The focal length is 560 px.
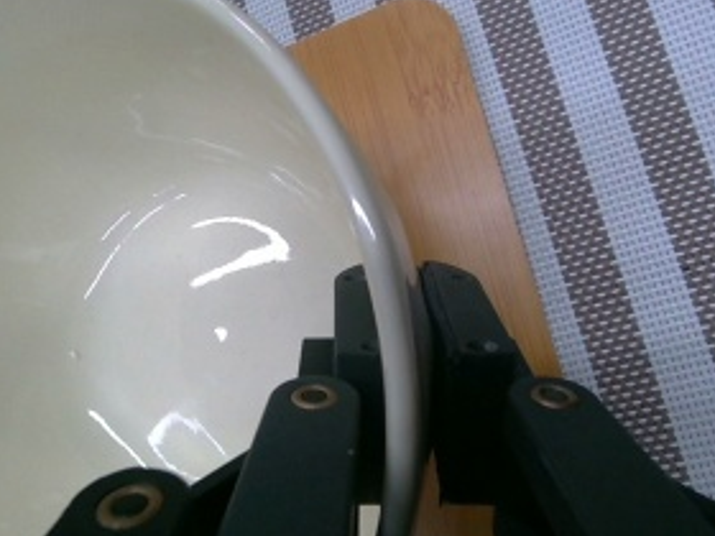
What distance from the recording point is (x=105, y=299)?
0.513 feet

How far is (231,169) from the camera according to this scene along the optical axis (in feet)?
0.440

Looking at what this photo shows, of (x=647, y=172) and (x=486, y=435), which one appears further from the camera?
(x=647, y=172)

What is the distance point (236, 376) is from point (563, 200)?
89mm

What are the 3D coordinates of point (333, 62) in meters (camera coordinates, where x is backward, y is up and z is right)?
(-0.142, 0.052, -0.006)

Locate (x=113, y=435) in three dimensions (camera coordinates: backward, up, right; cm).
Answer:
(-15.1, -4.6, -6.7)

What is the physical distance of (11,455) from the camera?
14.8 cm

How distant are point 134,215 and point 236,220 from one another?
0.033m

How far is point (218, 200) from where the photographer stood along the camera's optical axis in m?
0.141

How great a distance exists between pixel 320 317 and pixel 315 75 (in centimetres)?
6.3

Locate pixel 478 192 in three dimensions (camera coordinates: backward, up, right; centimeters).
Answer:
(-12.8, 1.7, 2.8)

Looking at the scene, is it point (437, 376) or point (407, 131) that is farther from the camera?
point (407, 131)

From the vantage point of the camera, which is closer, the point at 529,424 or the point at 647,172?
the point at 529,424

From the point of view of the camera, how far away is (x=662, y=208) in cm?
12.0

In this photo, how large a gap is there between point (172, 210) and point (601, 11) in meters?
0.115

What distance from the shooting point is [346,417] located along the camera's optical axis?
68 mm

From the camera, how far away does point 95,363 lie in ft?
0.510

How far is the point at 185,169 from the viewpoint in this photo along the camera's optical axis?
0.457 ft

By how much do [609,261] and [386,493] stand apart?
79 mm

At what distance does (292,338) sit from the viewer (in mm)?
132

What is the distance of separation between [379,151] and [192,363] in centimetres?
7.2
